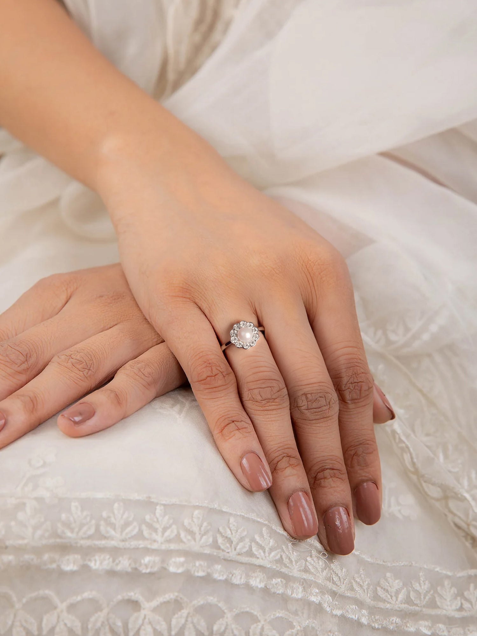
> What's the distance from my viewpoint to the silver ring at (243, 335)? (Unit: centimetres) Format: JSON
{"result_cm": 26.2}
